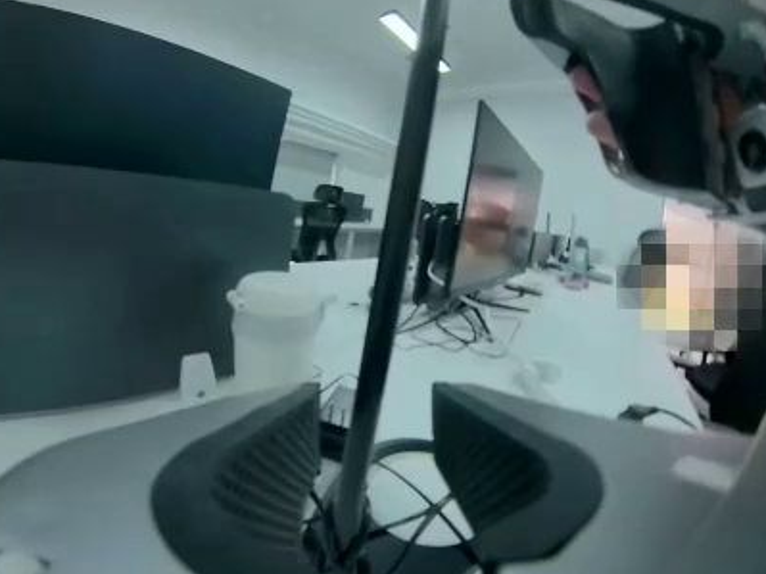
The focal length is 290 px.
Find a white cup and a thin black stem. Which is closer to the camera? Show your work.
White cup: at (275, 331), depth ≈ 22.4 cm
Thin black stem: at (404, 208), depth ≈ 9.8 cm
Compare the depths: 9.8 < 22.4
Closer to the camera: thin black stem
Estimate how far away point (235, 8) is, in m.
2.556
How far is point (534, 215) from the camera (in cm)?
95.2
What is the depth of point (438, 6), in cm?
9.2
